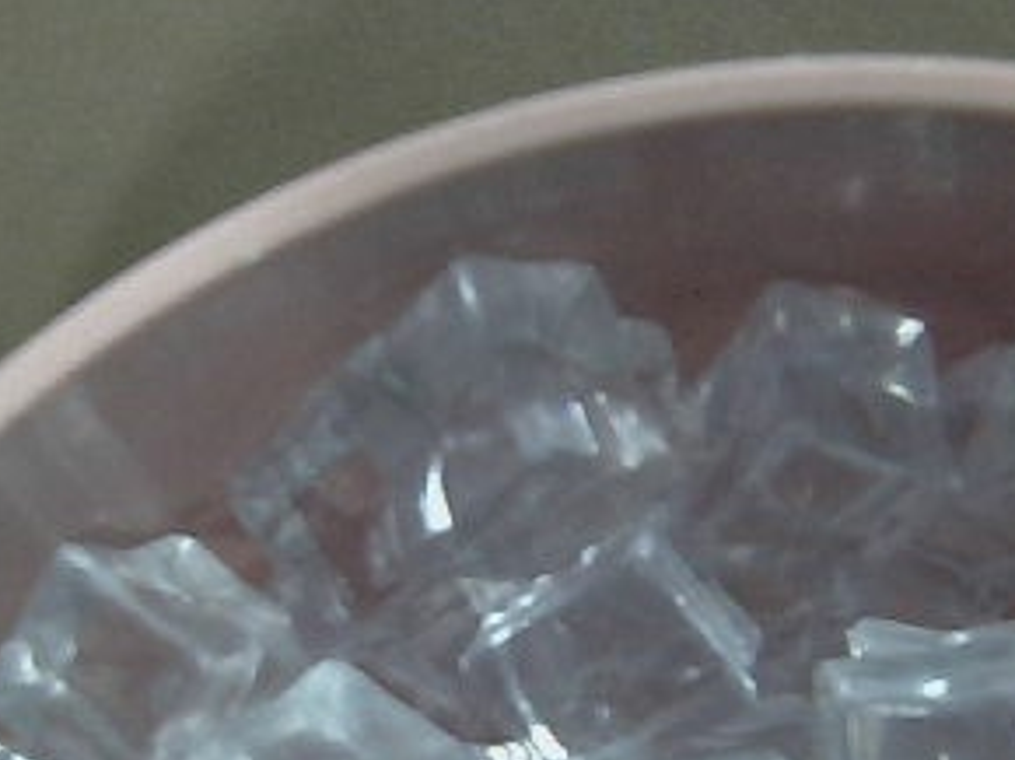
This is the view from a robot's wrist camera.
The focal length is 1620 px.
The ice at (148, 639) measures 0.8 in across.
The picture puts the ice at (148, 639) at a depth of 6.3 in.
